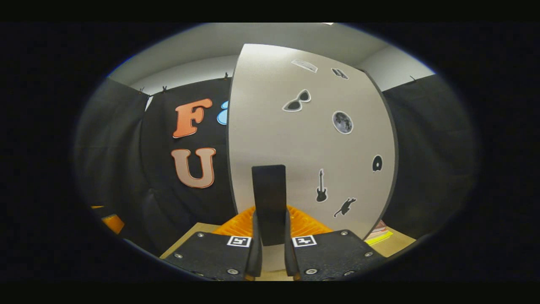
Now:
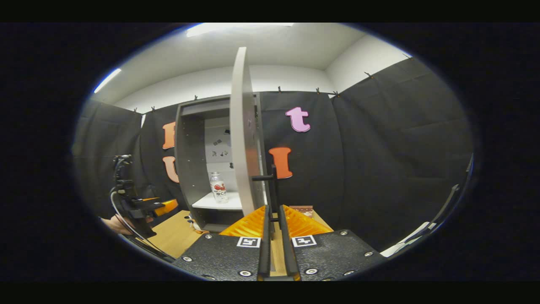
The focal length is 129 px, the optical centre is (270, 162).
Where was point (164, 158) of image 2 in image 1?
[174, 152]
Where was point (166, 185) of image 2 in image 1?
[174, 189]
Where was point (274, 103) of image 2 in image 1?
hidden
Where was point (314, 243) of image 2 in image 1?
on the gripper
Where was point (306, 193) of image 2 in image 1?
hidden
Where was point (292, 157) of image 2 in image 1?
hidden
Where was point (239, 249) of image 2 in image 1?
on the gripper
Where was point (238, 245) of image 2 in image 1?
on the gripper
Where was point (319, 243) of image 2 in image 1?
on the gripper
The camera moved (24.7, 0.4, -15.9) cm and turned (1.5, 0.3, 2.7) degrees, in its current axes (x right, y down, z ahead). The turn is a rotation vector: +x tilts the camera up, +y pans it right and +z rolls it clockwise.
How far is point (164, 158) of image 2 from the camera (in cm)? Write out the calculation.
Same point in image 1: (174, 152)
Lens distortion: too large to triangulate
Estimated depth ~ 77.9 cm
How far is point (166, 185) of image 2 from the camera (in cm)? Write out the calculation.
Same point in image 1: (174, 189)
Lens distortion: too large to triangulate
Estimated depth ~ 80.4 cm
